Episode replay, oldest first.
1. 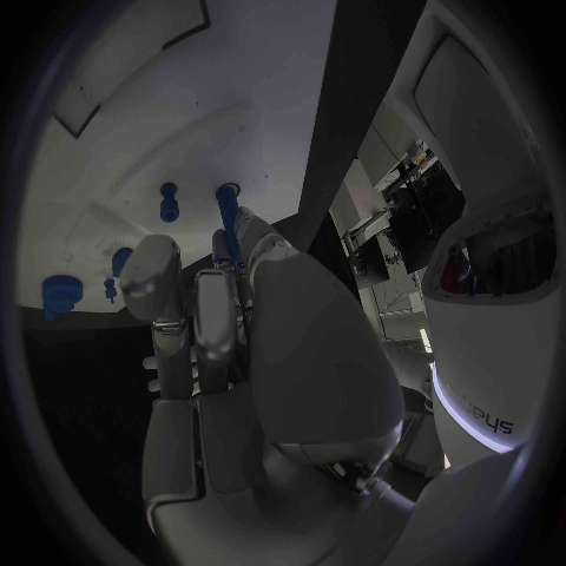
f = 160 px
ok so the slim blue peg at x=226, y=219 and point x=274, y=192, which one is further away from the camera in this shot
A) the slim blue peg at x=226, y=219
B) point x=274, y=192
B
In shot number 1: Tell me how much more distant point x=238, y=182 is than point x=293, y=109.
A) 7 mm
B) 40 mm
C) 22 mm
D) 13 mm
B
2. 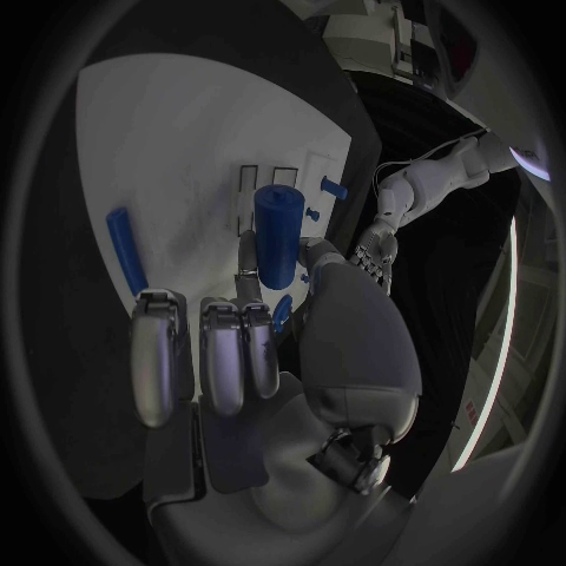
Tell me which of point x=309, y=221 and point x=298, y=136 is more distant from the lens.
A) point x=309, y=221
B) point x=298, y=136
A
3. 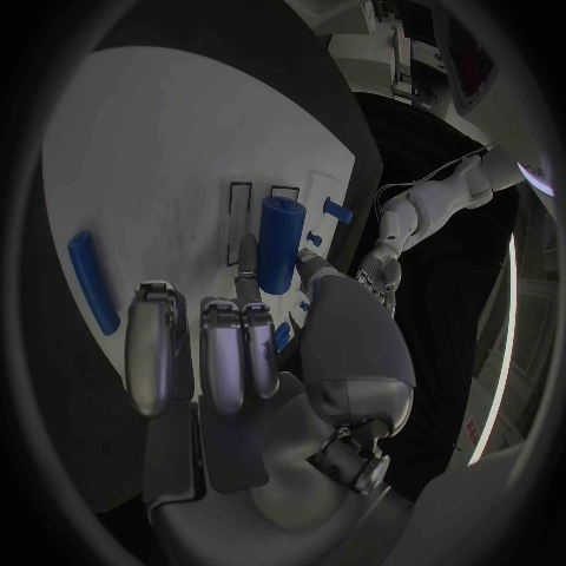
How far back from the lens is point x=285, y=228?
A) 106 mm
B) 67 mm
A
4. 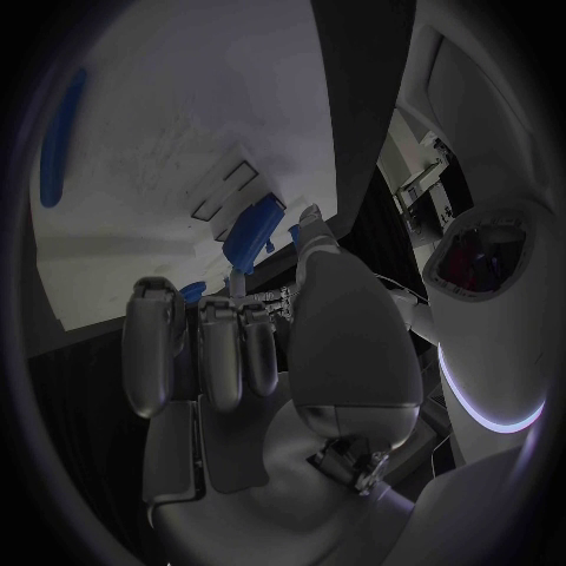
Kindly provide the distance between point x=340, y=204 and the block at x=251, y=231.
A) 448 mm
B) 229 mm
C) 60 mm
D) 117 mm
B
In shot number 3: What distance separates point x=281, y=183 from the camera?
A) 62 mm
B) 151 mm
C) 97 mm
B
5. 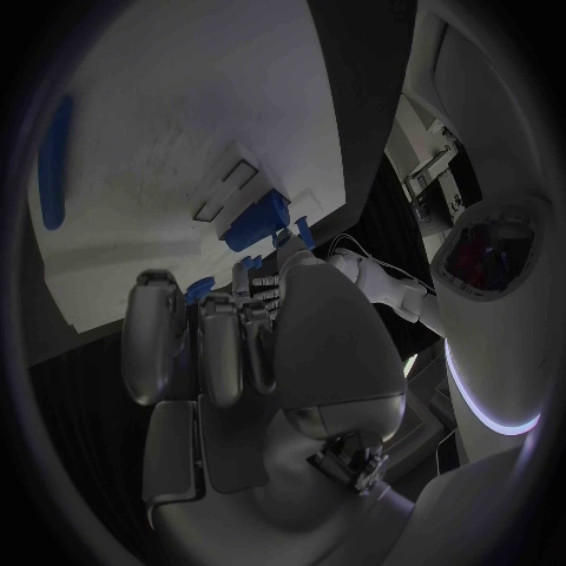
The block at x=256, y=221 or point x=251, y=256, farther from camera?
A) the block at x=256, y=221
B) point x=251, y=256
B
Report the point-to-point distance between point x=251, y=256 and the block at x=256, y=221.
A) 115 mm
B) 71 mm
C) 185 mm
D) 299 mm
C
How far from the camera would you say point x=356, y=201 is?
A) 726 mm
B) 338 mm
B
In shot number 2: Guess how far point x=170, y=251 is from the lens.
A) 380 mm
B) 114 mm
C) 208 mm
B
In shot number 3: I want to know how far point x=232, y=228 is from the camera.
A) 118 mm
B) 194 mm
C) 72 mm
A
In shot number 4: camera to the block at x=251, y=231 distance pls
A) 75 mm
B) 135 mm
B
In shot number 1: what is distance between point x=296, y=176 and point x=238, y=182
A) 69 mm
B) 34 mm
A
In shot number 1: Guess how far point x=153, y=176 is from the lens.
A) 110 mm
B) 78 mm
B
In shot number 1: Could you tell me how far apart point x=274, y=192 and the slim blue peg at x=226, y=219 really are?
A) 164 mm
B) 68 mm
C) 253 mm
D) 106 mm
B
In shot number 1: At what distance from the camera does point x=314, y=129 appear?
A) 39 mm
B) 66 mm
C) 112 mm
C
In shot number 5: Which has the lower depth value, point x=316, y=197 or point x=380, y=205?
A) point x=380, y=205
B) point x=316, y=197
B
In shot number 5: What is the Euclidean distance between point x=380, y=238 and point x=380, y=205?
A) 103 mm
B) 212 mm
B
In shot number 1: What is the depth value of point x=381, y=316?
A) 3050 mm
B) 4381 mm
A
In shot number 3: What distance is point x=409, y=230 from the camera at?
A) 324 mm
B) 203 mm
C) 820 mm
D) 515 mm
A
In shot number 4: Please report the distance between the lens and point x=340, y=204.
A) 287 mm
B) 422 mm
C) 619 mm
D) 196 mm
A
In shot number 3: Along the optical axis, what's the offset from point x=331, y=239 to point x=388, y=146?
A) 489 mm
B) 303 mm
A
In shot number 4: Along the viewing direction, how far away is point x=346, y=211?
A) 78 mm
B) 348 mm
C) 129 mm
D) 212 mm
B
